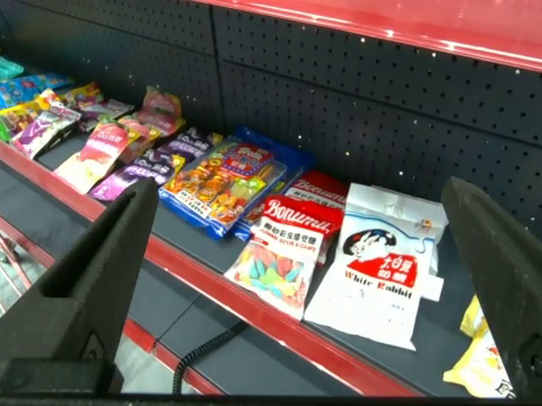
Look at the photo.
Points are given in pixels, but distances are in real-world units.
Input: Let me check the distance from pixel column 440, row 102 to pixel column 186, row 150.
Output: Around 46.2 centimetres.
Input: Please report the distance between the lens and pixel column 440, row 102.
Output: Around 51.5 centimetres.
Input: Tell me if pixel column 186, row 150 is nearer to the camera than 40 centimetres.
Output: No.
